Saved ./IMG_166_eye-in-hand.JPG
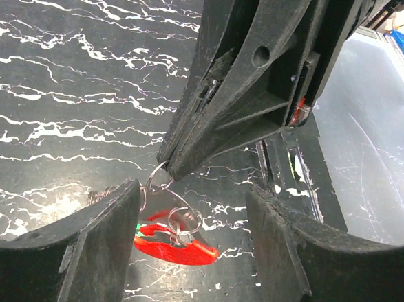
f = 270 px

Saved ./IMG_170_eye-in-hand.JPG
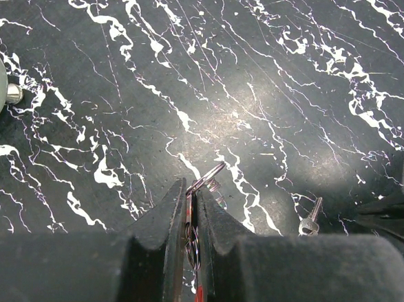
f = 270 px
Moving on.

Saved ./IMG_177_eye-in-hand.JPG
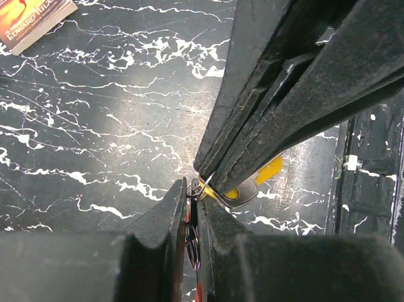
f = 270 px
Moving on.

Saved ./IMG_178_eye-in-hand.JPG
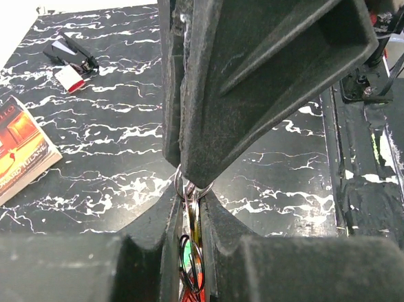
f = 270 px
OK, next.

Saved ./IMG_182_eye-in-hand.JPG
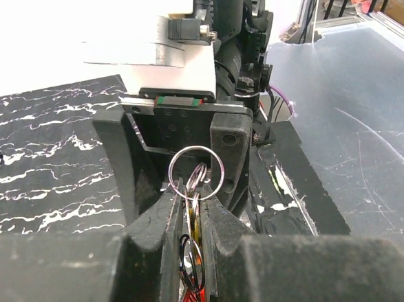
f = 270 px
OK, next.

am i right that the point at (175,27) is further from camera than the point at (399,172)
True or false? False.
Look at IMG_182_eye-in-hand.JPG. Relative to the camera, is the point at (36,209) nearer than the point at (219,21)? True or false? False.
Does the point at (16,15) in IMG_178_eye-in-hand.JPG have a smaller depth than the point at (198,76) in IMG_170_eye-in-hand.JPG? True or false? False.
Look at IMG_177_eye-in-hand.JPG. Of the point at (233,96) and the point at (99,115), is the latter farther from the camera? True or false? True.
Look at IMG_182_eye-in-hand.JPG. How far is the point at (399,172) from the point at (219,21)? 44.2 cm.
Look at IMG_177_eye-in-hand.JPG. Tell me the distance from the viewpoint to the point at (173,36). 41.2 cm.
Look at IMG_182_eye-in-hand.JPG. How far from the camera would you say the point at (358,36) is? 76.0 cm.
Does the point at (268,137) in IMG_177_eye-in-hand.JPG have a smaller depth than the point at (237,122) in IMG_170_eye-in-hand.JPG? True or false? True.
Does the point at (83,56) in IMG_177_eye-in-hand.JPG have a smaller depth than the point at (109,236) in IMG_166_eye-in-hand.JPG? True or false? False.
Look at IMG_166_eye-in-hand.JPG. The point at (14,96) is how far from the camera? 34.3 cm.
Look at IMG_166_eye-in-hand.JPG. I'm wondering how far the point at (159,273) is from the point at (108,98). 25.1 cm.
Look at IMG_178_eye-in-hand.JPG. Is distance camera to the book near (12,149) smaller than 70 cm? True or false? True.
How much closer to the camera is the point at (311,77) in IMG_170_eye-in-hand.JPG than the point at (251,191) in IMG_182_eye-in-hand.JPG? 7.9 cm.
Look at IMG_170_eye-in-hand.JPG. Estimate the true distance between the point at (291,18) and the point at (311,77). 9.2 cm.
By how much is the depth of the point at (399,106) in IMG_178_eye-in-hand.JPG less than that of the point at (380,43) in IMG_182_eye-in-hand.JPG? 31.8 cm.
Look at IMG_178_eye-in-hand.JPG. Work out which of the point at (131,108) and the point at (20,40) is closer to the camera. The point at (131,108).
